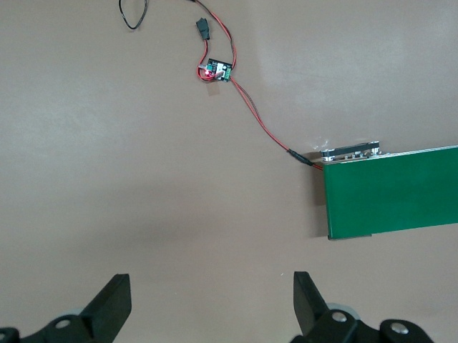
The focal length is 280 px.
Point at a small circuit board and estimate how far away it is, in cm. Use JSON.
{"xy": [215, 67], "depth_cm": 54.7}
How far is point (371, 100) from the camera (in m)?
0.562
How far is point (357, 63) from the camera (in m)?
0.550
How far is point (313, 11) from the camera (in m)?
0.536
